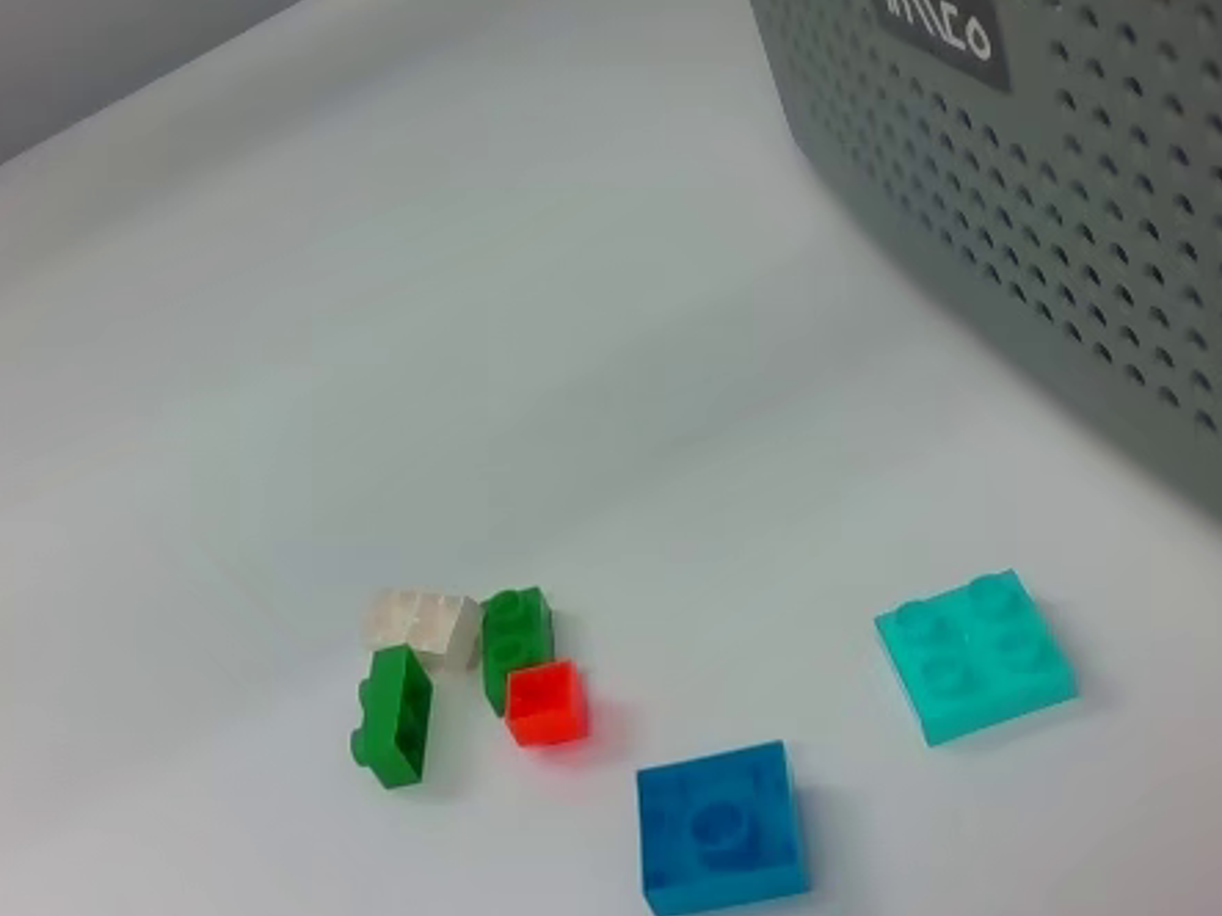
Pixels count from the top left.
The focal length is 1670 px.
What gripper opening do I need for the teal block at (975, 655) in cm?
That'd be about 3.1 centimeters.
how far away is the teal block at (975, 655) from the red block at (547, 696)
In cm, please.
Roughly 9.7 centimeters in a straight line.
